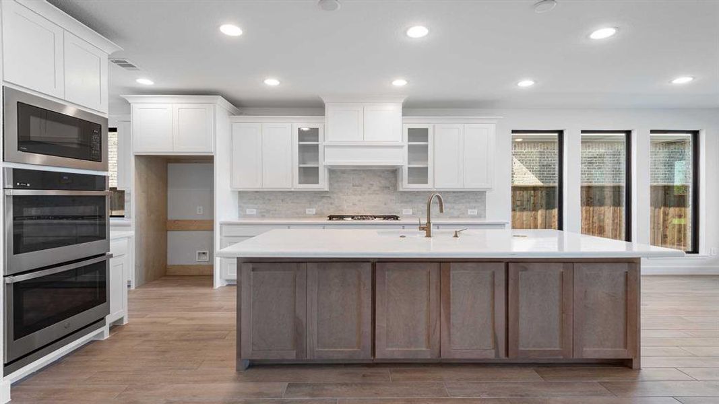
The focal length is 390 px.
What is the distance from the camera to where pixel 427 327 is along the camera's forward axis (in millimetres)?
2398

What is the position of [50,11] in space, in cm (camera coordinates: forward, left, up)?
(235, 186, 115)

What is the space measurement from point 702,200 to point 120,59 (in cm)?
759

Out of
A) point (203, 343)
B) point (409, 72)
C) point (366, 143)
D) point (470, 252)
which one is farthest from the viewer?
point (366, 143)

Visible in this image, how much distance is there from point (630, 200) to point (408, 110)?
3.55 meters

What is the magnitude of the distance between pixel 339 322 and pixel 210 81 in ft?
10.5

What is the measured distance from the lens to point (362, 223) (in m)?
4.84

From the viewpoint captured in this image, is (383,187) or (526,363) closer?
(526,363)

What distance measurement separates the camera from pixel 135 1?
254cm

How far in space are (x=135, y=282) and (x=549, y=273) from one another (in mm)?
4543

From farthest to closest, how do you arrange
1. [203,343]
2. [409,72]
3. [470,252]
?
[409,72] → [203,343] → [470,252]

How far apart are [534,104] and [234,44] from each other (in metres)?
4.02

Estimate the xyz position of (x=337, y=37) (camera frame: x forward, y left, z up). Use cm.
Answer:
(308, 17, 131)

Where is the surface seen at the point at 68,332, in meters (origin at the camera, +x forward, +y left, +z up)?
(2.53, 1.90, -0.85)

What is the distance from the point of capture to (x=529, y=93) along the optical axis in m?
4.80

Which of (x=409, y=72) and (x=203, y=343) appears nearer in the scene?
(x=203, y=343)

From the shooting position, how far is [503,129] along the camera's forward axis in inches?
219

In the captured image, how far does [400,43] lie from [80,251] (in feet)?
9.27

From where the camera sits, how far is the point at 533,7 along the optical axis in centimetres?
259

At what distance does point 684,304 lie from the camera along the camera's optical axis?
13.1ft

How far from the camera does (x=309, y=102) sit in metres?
5.19

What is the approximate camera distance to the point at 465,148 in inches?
203

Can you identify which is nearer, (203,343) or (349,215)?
(203,343)
